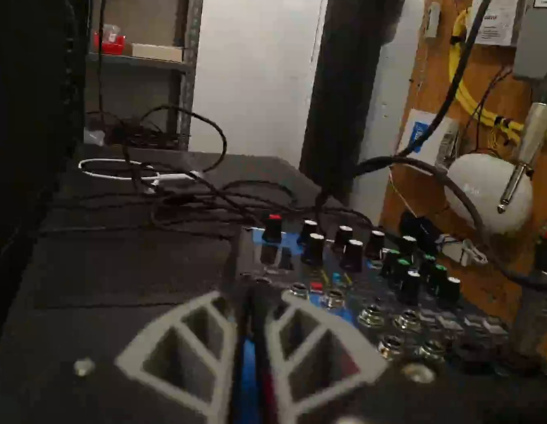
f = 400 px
Operator: Estimate the distance from the camera to the spot at <424, 346>.
[1] 0.16 m [2] 0.07 m
Robot: [1] 0.16 m
Operator: Distance of the spot at <476, 361> from the lens?
[1] 0.15 m [2] 0.07 m [3] 0.32 m [4] 0.68 m
Robot: [1] 0.15 m
Operator: which one is more distant the spot at <411, 333> or the spot at <182, 228>
[1] the spot at <411, 333> [2] the spot at <182, 228>
Robot: [2] the spot at <182, 228>
Operator: When you look at this picture and think about how far things are from the camera, which would you say is nearer, the spot at <325, 82> or the spot at <47, 79>?
[1] the spot at <47, 79> [2] the spot at <325, 82>
Robot: [1] the spot at <47, 79>
Operator: Tell me how far into the scene the spot at <286, 5> sits, measured from the camera.
[1] 0.26 m [2] 1.75 m [3] 0.93 m [4] 0.49 m
Robot: [2] 1.75 m
